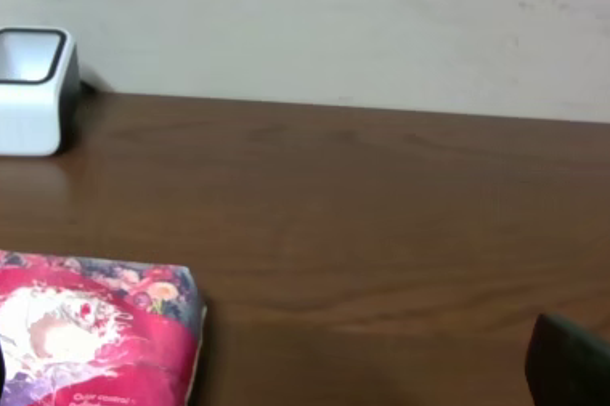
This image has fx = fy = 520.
How far in front of the tool tip does the purple-pink pack @ (x=95, y=318) sit along the gripper's pointing direction, ignoring sideways offset, in cm?

11.1

What's the lateral misalignment of the purple-pink pack @ (x=95, y=318) relative to the jaws, in cm?

7.2 to the left

